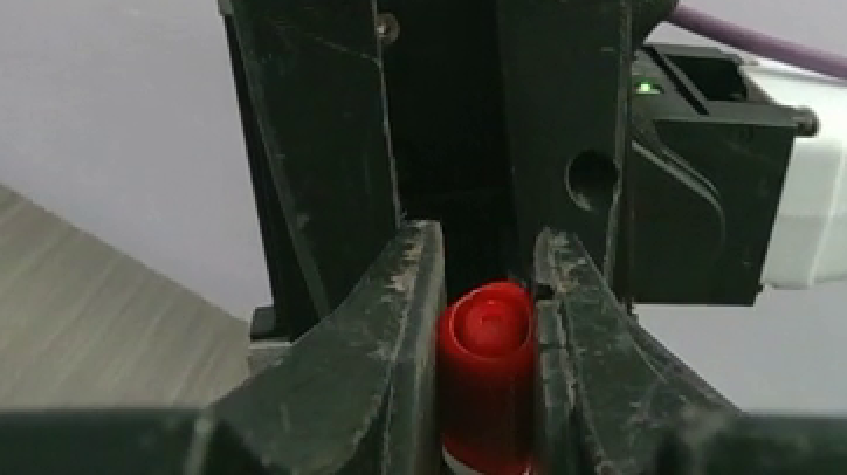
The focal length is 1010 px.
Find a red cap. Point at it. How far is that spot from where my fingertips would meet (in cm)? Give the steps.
Where the fingertips would meet: at (483, 256), depth ≈ 14.9 cm
Red cap: at (490, 317), depth ≈ 11.7 cm
Ahead = object depth − fingertip depth = 11.7 − 14.9 = -3.2 cm
Right of the fingertips ≈ 0.1 cm
Down from the fingertips ≈ 0.3 cm
Straight-line distance = √(ahead² + right² + down²) = √((-3.2)² + 0.1² + 0.3²) = 3.2 cm
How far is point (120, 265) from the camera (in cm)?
57.1
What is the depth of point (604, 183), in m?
0.17
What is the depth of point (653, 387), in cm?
8.8
